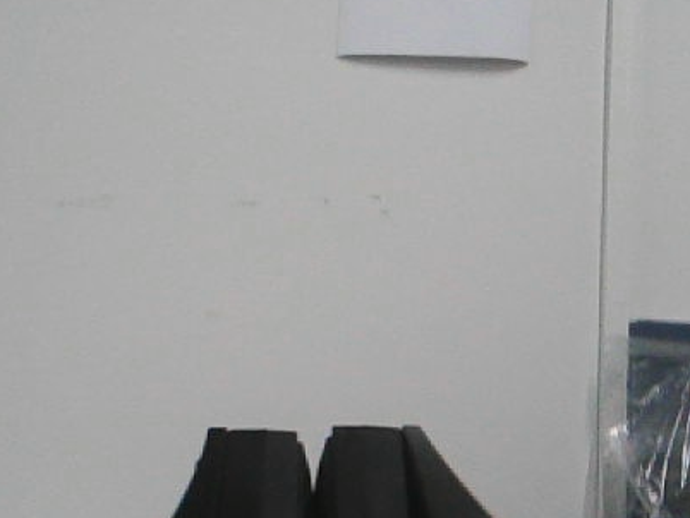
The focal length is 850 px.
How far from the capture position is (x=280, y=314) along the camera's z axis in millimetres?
873

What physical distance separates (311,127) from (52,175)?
0.911ft

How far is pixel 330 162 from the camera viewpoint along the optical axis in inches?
34.97

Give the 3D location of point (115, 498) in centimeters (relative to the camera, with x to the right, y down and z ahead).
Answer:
(-23.1, 24.2, 85.0)

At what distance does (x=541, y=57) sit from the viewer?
2.951ft

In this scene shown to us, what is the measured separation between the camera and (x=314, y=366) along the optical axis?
2.842 ft

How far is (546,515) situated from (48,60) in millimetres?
695

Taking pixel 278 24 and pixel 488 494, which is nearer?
pixel 488 494

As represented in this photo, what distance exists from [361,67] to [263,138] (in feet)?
0.42

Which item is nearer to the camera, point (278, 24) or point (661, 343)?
point (661, 343)

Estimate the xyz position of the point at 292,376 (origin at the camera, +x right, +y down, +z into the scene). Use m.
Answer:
(-0.054, 0.121, 0.865)

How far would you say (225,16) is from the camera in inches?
35.64

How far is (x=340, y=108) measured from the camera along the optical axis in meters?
0.89

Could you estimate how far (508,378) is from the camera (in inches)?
34.01

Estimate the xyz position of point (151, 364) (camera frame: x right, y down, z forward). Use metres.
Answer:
(-0.199, 0.109, 0.867)

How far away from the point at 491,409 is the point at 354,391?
5.44 inches

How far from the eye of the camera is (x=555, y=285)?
876mm

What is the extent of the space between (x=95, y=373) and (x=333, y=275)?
266 millimetres

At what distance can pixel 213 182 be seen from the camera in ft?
2.90
